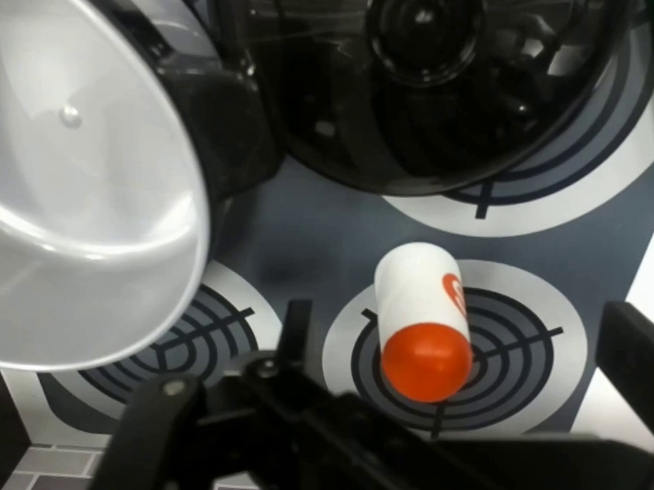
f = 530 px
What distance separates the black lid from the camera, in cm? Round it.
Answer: 16 centimeters
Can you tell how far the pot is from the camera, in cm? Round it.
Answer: 20 centimeters
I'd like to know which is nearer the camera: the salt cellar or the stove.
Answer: the salt cellar
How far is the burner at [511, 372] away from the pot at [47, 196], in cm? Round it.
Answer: 21 centimeters
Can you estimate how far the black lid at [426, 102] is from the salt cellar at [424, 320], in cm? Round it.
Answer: 7 centimeters
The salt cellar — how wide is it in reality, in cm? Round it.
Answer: 3 centimeters
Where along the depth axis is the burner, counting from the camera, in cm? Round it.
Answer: 25 centimeters
